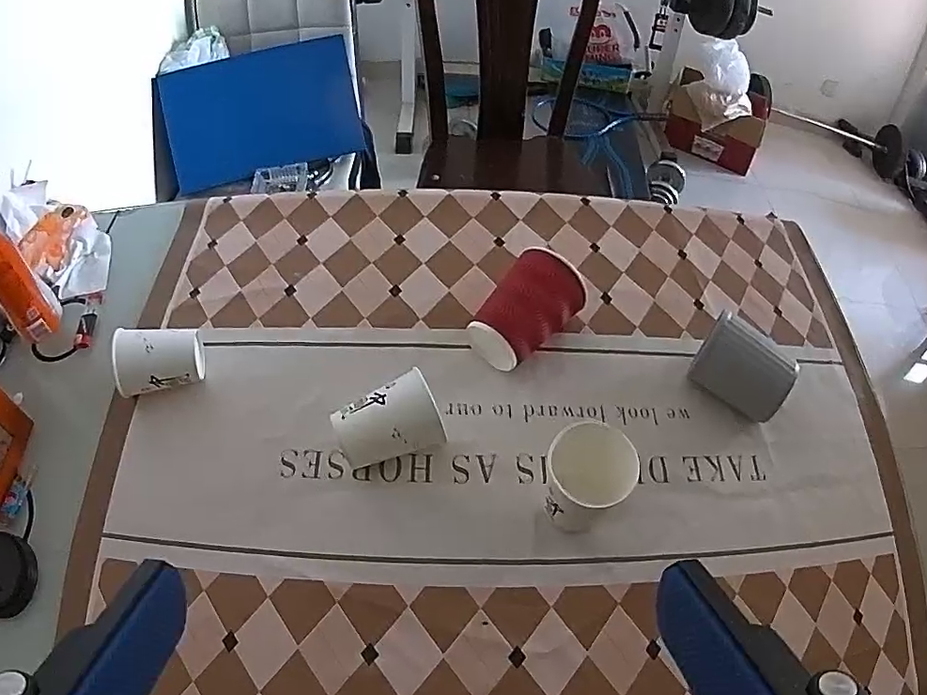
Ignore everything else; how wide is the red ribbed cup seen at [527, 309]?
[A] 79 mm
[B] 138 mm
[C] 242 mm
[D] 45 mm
A
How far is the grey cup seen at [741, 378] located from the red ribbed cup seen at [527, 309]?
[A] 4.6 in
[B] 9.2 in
B
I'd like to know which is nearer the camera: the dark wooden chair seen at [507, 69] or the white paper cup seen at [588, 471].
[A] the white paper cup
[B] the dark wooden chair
A
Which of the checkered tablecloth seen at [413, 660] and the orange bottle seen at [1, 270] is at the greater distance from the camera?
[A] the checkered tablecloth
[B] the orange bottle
B
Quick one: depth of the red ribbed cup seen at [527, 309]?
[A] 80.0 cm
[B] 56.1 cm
B
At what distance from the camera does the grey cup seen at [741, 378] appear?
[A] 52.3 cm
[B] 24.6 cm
A
